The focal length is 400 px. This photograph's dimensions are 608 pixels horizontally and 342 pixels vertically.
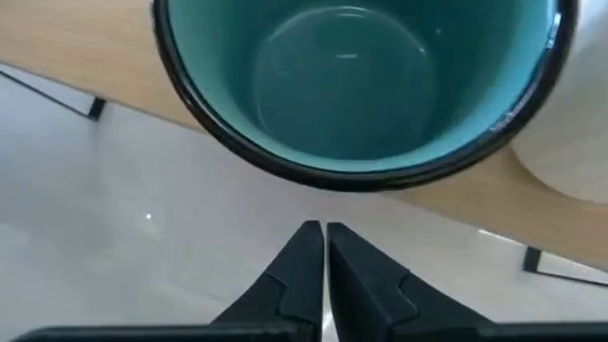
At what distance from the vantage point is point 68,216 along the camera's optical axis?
1.145 ft

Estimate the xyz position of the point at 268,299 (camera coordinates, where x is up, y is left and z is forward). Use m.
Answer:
(-0.020, 0.006, 0.064)

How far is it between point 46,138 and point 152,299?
0.581 feet

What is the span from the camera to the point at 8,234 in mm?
348

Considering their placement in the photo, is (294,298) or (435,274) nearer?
(294,298)

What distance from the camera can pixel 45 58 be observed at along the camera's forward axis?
20.8 centimetres

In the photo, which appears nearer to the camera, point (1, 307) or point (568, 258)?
point (568, 258)

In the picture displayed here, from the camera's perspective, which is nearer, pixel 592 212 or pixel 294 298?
pixel 294 298

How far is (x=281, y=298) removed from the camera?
65 mm

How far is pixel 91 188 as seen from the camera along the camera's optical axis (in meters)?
0.352

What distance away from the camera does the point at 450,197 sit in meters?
0.191

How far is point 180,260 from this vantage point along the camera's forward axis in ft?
1.114

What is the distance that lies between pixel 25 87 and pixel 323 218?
0.303 m

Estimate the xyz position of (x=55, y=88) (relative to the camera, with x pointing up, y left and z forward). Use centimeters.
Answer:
(7.7, 23.2, 36.8)

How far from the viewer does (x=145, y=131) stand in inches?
14.15

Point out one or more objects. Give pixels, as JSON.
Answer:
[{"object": "teal mug", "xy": [353, 60]}]

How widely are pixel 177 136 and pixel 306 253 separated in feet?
0.986

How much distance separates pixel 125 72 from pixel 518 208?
20.5 centimetres
